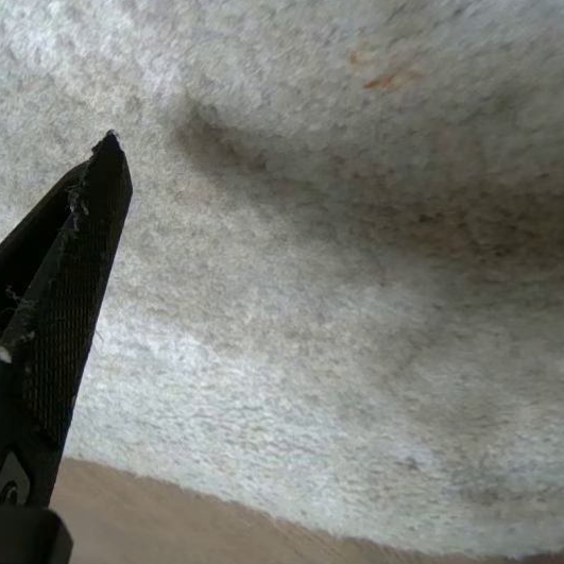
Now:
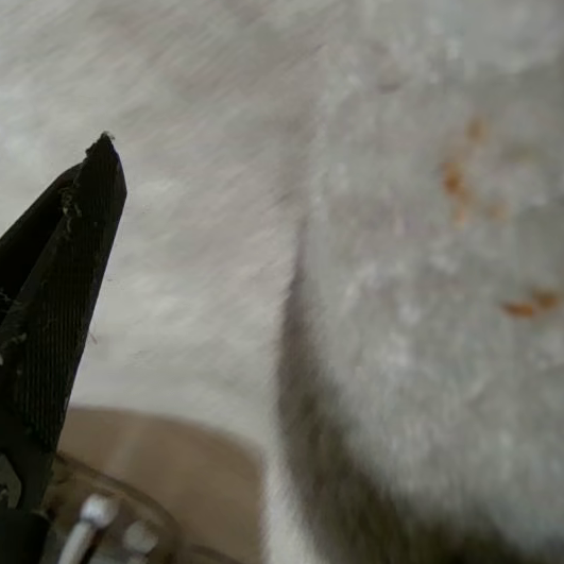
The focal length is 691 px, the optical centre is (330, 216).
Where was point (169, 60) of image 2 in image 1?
out of view
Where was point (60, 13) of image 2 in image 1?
out of view
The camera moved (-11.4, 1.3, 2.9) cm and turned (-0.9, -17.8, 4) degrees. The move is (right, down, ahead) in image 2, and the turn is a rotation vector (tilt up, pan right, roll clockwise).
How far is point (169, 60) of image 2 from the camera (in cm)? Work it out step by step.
Match in image 1: out of view, so can't triangulate
Depth ≈ 20.3 cm
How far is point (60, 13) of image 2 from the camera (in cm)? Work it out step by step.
Match in image 1: out of view, so can't triangulate
Depth ≈ 20.4 cm
